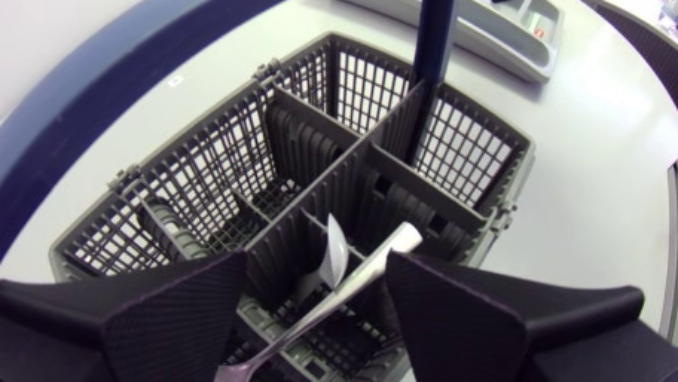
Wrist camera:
In camera coordinates, the silver utensil near (353,287) has a depth of 5.8 inches.
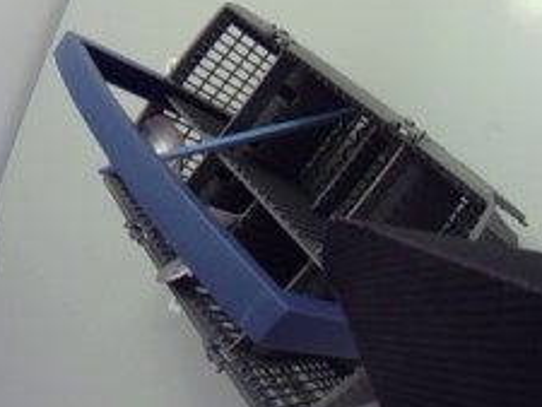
In camera coordinates, the basket near (336,193) has a depth of 13.6 inches.
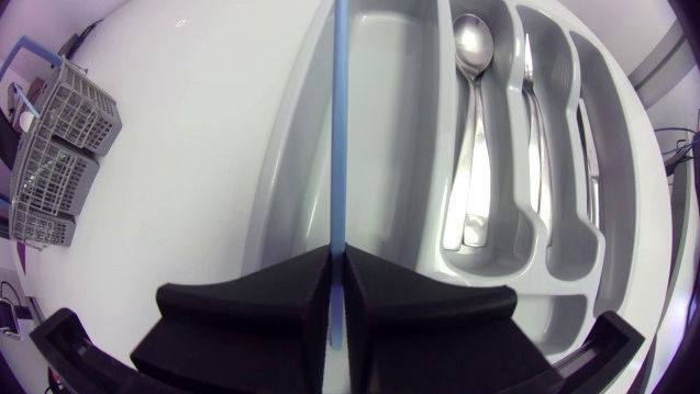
In camera coordinates, point (329,49) has a depth of 5.9 inches.
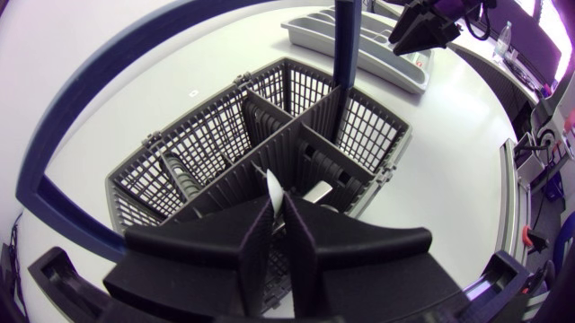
In camera coordinates, point (365,80) has a depth of 14.5 inches.
